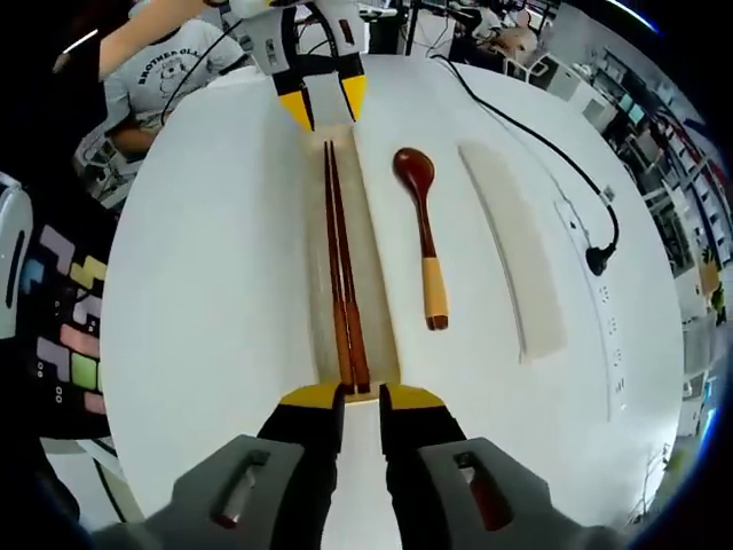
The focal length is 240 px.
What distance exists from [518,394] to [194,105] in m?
0.620

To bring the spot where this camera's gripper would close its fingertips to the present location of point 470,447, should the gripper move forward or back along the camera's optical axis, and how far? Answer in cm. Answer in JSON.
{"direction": "back", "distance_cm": 7.8}

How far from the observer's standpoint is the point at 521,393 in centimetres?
14.8

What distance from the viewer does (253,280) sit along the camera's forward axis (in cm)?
17.3

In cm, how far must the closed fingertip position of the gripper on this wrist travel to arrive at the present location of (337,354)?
4.0

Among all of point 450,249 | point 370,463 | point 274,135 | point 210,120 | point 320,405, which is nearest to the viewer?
point 320,405

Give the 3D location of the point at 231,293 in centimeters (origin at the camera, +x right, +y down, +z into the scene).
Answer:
(-10.3, 1.5, 16.8)

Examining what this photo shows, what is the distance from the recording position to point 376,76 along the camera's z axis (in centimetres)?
30.5

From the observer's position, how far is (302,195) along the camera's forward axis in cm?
20.2

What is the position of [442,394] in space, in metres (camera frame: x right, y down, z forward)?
(0.056, 0.085, 0.149)

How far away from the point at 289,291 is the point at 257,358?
0.055 metres

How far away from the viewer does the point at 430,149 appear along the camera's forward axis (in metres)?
0.234

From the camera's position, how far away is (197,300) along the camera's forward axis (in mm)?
164

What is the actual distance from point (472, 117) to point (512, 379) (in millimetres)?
338

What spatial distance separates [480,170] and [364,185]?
0.438 ft

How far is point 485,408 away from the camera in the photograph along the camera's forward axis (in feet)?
0.475

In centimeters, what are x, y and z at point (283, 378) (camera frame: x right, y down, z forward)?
(-5.5, 7.2, 14.9)

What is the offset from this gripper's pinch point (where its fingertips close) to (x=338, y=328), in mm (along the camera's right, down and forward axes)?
(-28, -19, 32)

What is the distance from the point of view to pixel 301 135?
9.21 inches

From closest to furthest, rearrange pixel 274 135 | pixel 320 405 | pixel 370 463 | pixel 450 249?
1. pixel 320 405
2. pixel 370 463
3. pixel 450 249
4. pixel 274 135

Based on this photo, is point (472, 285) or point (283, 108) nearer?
point (472, 285)

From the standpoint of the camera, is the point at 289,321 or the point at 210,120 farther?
the point at 210,120

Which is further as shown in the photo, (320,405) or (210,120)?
(210,120)

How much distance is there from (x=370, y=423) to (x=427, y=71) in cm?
54.1

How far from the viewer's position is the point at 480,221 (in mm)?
202

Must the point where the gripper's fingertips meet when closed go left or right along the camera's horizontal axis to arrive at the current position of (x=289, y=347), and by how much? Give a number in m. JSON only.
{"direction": "left", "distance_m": 0.063}

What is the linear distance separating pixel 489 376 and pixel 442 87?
0.426 meters
